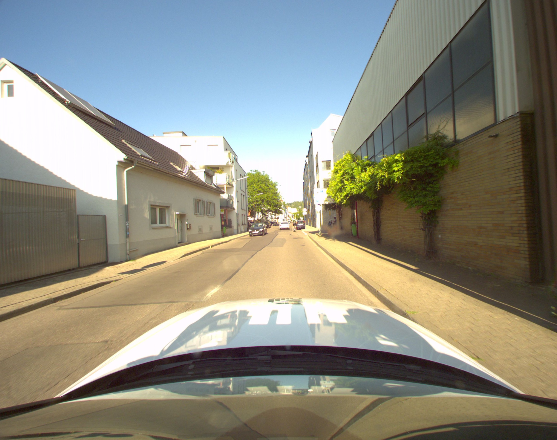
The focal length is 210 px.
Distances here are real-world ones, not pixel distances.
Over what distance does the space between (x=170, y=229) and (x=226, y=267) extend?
773 centimetres

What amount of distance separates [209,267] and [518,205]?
8289mm

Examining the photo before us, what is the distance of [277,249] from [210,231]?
9.84m

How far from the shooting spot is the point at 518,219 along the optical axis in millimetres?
3800

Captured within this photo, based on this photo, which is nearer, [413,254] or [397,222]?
[413,254]

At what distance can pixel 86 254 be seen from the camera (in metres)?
8.24

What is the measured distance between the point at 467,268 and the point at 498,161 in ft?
7.95

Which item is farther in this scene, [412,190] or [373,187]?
[373,187]

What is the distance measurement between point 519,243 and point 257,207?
219 feet

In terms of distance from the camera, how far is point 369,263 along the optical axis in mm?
6364

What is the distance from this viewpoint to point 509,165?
12.7 ft

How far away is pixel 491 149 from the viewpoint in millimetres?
4192

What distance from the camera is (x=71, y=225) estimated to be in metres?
7.66

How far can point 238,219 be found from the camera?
96.1 ft

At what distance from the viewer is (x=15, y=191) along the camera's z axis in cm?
612

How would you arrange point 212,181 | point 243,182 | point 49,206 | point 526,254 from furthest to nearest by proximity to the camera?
point 243,182 → point 212,181 → point 49,206 → point 526,254

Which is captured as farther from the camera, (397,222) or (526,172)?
(397,222)

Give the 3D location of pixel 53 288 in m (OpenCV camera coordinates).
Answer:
(-6.68, 2.02, 6.09)

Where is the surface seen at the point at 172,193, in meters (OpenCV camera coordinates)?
(-7.13, -1.62, 13.54)

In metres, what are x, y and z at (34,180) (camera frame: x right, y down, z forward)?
(-10.74, -1.63, 9.04)

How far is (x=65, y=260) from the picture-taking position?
7.37 m

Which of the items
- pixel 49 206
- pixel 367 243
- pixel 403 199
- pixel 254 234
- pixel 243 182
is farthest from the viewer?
pixel 243 182

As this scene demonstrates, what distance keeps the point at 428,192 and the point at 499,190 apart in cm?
191
